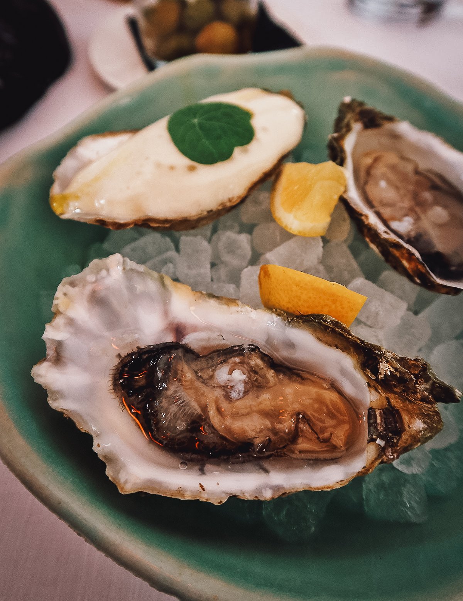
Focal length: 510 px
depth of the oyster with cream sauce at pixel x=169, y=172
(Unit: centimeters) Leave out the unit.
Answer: 17.3
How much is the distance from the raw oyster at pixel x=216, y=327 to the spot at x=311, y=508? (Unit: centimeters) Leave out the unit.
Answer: 5.7
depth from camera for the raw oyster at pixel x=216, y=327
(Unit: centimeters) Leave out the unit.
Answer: 15.0
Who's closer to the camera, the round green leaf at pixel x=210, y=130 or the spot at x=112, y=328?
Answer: spot at x=112, y=328
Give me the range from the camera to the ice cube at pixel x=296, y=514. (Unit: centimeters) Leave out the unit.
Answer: 13.9
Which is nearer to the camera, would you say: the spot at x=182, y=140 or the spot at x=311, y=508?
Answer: spot at x=311, y=508
